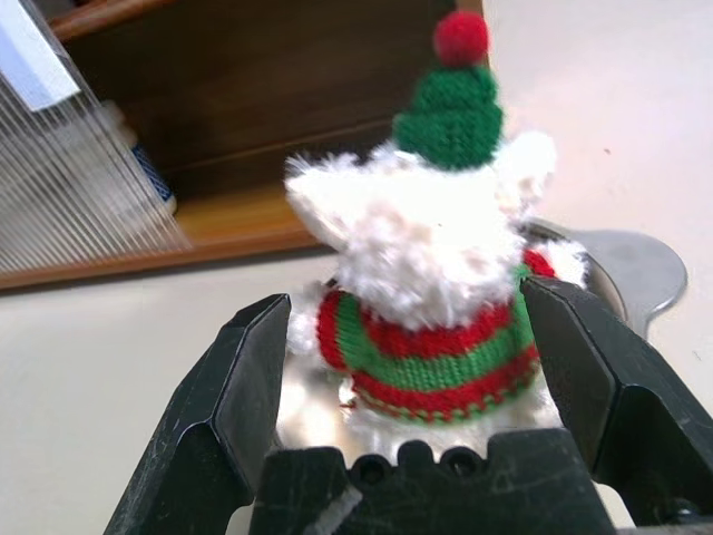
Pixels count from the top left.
1. Relative to the surface at (580, 450), how far back does the surface at (440, 308) sit?
3.5 cm
2. Which has more distance from the camera: the toy located at (433, 279) or the surface at (193, 484)?
the toy located at (433, 279)
3. Which is closer: the surface at (654, 457), the surface at (221, 246)?
the surface at (654, 457)
4. Need depth of the surface at (89, 193) from the camera.
30.5 cm
5. How far away does the surface at (187, 268) sit from the point where this was shot?
34.5 cm
